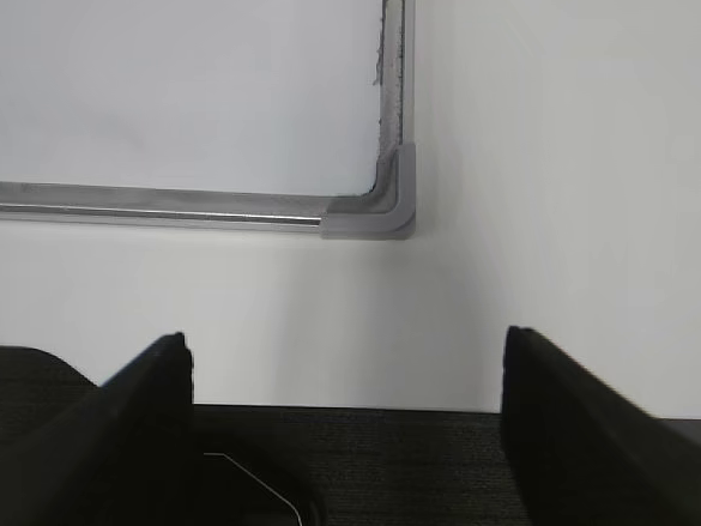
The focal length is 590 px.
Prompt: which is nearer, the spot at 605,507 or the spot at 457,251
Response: The spot at 605,507

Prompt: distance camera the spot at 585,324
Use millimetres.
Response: 291 mm

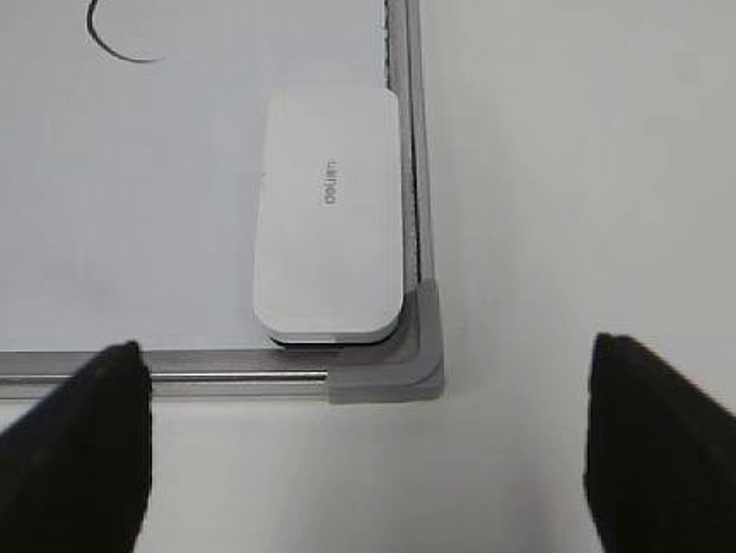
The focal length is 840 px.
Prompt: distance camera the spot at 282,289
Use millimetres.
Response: 346 mm

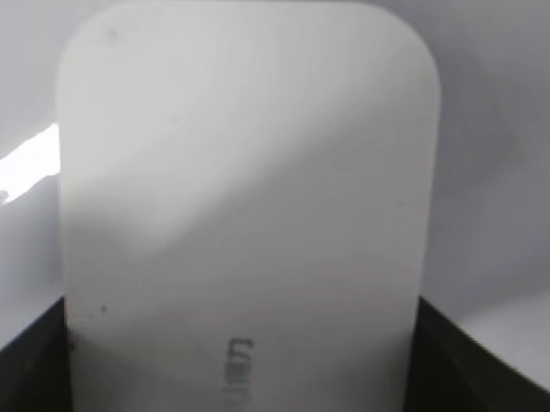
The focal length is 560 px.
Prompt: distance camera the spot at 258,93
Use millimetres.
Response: 90 mm

